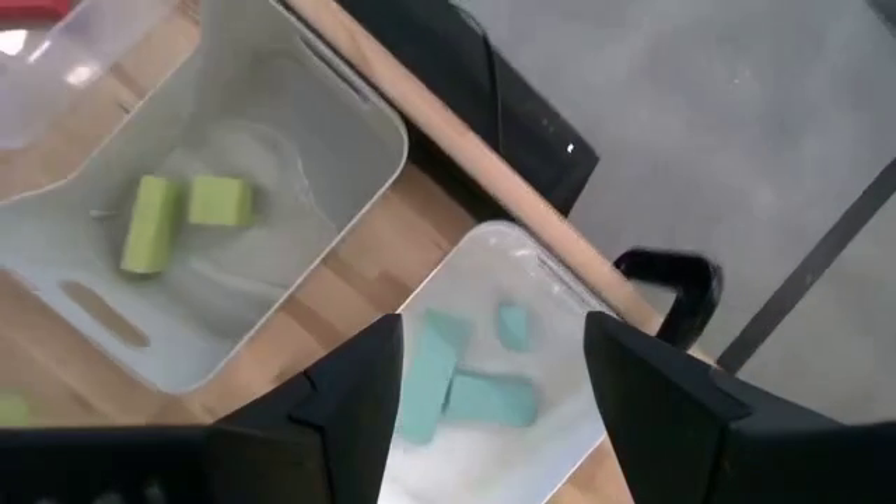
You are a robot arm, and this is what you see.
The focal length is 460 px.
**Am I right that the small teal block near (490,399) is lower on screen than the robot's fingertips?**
yes

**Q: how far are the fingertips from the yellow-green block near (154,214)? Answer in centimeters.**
~27.7 centimeters

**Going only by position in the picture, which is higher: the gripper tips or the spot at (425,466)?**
the gripper tips

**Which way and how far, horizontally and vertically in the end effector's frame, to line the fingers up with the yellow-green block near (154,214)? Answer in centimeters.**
20.5 centimeters left, 2.3 centimeters down

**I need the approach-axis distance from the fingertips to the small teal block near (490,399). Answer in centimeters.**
~17.4 centimeters

